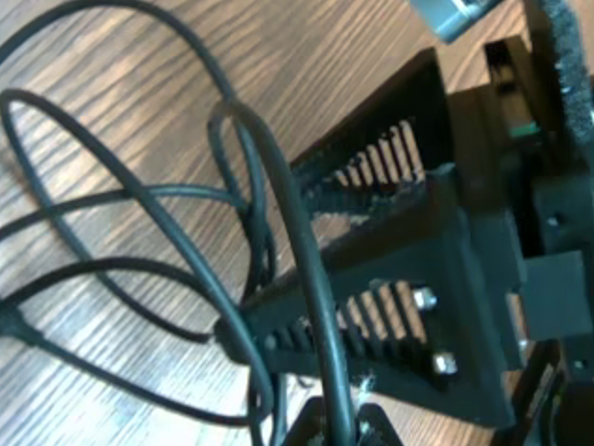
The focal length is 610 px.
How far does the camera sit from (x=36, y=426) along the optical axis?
0.257 meters

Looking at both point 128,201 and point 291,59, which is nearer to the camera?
point 128,201

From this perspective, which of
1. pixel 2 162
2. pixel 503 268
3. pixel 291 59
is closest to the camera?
pixel 503 268

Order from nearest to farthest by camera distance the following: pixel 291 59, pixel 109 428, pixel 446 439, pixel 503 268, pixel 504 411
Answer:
pixel 503 268 → pixel 504 411 → pixel 109 428 → pixel 291 59 → pixel 446 439

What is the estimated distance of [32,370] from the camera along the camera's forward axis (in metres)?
0.257

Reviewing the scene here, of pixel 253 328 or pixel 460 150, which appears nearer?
pixel 460 150

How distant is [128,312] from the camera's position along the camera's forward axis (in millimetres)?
280

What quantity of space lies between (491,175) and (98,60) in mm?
202

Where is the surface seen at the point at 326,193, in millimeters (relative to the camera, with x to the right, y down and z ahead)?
(12, -11, 227)

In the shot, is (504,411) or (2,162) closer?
(504,411)

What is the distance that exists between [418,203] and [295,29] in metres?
0.227

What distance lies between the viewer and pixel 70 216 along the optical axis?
0.876 ft

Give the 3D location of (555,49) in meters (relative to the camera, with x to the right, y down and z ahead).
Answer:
(0.061, -0.041, 0.137)

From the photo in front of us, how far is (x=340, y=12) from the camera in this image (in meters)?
0.357

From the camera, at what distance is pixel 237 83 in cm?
31.6

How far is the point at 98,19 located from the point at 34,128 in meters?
0.057

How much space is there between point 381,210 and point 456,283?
2.6 centimetres

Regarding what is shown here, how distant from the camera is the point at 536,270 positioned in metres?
0.138

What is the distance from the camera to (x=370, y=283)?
14.4 centimetres

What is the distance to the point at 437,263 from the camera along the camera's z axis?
0.435 feet

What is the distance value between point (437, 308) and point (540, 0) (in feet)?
0.244

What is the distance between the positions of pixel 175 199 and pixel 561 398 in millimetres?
295

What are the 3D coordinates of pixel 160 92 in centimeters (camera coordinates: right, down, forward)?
(-6.3, -6.1, 29.1)
